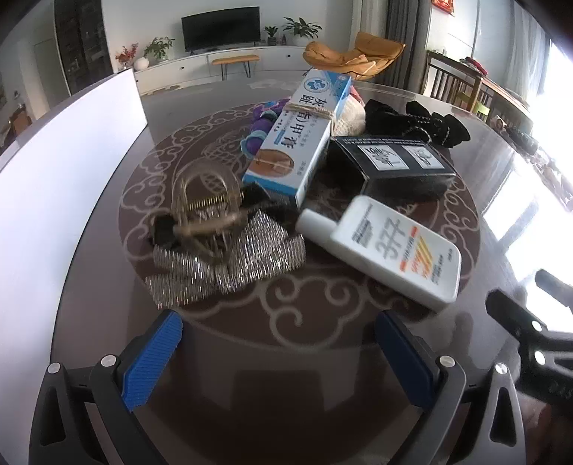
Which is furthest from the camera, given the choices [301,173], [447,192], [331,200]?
[447,192]

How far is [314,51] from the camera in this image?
155.3 cm

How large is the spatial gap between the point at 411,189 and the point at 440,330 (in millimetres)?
104

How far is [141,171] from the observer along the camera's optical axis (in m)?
0.198

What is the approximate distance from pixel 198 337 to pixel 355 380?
0.276 feet

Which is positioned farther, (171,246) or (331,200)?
(331,200)

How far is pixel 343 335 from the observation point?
0.356ft

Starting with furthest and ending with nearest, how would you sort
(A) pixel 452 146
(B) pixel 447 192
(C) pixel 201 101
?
(C) pixel 201 101 → (A) pixel 452 146 → (B) pixel 447 192

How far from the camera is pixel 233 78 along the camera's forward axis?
2.116 m

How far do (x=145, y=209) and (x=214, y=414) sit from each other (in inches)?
6.20

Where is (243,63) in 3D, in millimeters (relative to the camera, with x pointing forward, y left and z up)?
(2000, 441, 1870)

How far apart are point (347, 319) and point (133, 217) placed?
0.173 meters

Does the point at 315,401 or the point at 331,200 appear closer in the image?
the point at 315,401

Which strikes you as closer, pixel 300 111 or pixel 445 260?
pixel 445 260

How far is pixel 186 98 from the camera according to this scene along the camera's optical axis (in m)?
0.349

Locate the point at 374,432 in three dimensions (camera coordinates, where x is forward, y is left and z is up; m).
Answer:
(0.074, -0.045, -0.096)

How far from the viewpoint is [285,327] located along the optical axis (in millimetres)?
111

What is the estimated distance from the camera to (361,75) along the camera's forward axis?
1.475 metres

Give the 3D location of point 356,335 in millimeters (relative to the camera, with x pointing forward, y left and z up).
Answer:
(109, -38, -53)

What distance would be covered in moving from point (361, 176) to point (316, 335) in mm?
101

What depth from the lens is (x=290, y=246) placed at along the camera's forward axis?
11.9 cm

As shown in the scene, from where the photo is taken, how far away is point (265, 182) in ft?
0.483

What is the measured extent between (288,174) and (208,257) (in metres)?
0.075
